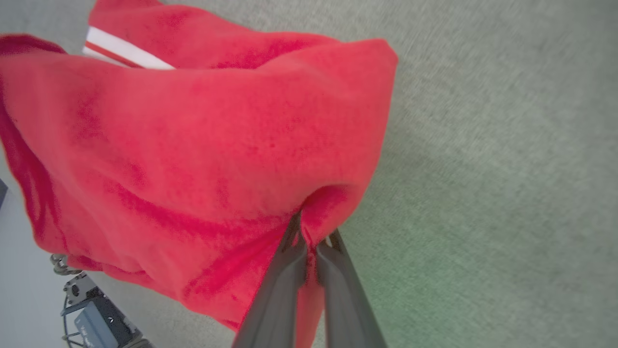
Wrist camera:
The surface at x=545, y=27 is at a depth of 4.1 inches.
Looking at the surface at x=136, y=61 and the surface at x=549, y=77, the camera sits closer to the surface at x=549, y=77.
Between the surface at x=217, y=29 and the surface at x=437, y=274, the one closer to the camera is the surface at x=437, y=274.
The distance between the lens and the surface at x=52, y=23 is 7.2 inches.
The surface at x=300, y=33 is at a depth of 4.9 inches.
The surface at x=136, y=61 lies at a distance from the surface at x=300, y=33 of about 4.2 inches.
